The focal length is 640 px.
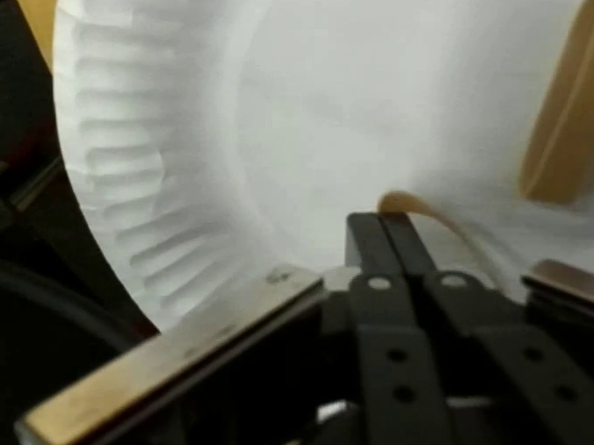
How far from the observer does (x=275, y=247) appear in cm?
20.1

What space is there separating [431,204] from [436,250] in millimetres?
22

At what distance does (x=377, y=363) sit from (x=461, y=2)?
0.341 ft

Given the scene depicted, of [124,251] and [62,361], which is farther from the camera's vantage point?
[62,361]

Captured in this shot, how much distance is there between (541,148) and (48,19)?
141 millimetres

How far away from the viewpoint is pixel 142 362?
0.323ft

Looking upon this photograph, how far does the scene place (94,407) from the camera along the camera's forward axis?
0.287ft

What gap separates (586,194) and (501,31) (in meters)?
0.053

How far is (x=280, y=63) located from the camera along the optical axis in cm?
17.4

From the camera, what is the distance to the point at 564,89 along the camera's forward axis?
16.5 centimetres

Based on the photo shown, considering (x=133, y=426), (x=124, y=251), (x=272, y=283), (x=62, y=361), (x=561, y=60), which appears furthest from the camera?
(x=62, y=361)

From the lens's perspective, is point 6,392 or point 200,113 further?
point 6,392

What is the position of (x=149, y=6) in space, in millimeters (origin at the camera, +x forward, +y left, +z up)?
(163, 38, 56)

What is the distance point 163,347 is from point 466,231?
0.114 m

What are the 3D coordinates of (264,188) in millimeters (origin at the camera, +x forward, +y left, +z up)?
(193, 10, 10)

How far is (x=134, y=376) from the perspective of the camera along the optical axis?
0.094 m

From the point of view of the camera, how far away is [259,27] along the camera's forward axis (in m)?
0.169

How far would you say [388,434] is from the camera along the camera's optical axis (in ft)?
0.268

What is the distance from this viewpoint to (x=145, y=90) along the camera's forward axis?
17.4cm

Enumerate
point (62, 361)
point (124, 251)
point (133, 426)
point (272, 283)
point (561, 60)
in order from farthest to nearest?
point (62, 361) > point (124, 251) > point (561, 60) > point (272, 283) > point (133, 426)

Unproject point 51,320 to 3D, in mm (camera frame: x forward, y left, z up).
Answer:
(236, 91, -36)

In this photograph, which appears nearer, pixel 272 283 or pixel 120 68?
pixel 272 283

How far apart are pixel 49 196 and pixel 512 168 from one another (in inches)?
5.92
